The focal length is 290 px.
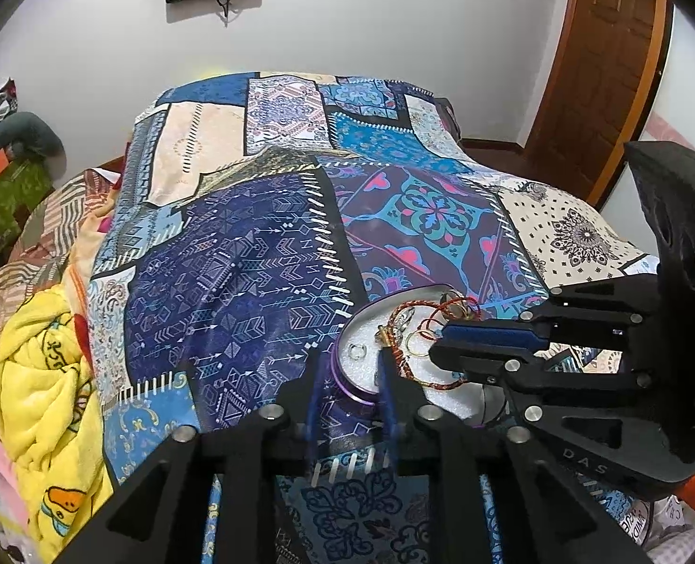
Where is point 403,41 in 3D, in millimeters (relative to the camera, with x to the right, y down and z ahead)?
(277, -1232, 1090)

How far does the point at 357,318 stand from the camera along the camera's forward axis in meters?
0.163

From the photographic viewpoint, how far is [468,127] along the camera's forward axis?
165.8 centimetres

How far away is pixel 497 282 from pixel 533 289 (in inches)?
1.89

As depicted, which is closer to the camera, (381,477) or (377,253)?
(381,477)

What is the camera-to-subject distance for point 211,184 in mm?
366

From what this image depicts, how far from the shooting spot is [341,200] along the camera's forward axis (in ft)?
0.850

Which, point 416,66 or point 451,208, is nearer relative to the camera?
point 451,208

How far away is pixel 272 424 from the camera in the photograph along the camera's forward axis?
2.85 inches

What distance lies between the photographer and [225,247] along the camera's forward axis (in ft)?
0.704

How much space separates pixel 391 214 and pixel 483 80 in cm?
183.8

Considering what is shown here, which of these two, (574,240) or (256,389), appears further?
(574,240)

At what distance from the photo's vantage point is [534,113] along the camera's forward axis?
5.142ft

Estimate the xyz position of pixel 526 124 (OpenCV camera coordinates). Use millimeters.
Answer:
(1372, -1222, 1685)

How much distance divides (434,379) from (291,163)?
0.267 m

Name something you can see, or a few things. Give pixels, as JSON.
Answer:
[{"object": "wooden door", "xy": [601, 74]}, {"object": "silver ring", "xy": [354, 352]}]

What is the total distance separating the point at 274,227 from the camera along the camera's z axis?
230mm

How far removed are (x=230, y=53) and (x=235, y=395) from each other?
1.398 metres
